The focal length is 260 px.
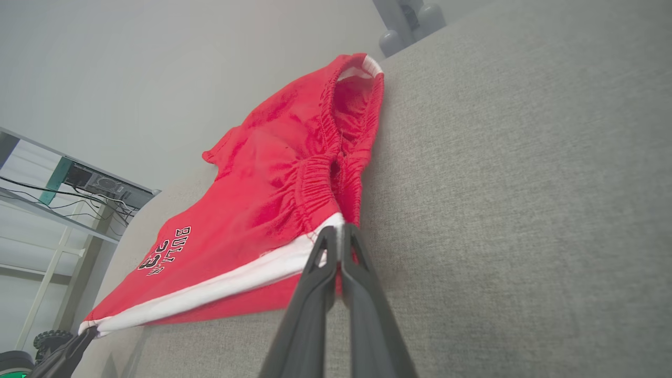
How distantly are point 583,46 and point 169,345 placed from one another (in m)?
0.430

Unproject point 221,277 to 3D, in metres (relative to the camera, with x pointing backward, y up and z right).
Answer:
(-0.193, -0.067, -0.085)

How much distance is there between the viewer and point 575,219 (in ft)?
0.387

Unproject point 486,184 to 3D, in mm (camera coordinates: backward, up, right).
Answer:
(-150, 2, 89)

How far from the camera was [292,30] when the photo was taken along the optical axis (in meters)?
0.456

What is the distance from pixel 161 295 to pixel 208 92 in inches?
19.61

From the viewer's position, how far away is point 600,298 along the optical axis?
0.101 m

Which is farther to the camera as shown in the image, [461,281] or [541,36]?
[541,36]

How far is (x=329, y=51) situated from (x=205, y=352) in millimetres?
495

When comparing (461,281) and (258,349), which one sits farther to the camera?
(258,349)

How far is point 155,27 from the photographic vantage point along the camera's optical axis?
0.456 meters

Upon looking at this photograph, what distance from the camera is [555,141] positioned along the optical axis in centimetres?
14.0

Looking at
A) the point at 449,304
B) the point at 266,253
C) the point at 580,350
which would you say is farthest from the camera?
the point at 266,253

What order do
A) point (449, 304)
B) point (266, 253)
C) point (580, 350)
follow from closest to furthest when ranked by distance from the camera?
point (580, 350)
point (449, 304)
point (266, 253)

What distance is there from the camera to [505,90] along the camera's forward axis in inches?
6.93

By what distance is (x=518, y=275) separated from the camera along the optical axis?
120 mm

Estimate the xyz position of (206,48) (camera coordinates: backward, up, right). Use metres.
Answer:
(-0.492, 0.272, -0.248)

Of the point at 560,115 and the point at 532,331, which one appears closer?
the point at 532,331

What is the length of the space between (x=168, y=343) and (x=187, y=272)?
11.5 cm

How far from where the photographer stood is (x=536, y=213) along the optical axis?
5.06 inches

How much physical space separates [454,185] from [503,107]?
0.065m

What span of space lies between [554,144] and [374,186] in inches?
4.39

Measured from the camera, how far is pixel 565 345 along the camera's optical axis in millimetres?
100
